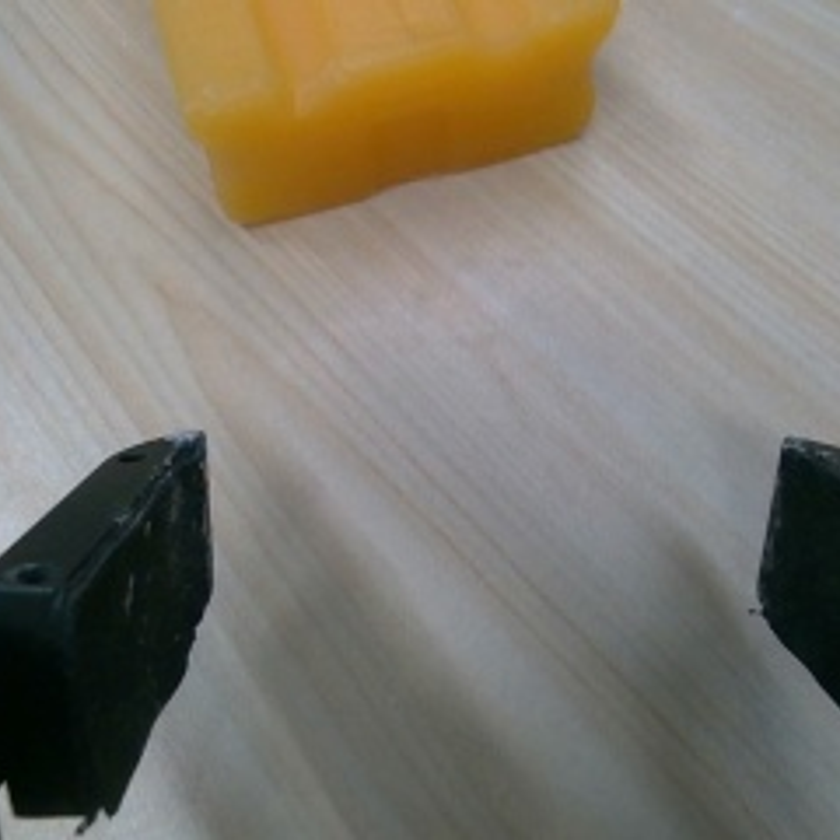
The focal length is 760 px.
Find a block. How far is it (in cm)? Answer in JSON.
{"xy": [379, 89], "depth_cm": 11.9}
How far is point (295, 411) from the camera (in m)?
0.13
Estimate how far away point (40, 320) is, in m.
0.14
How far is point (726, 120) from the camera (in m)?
0.14
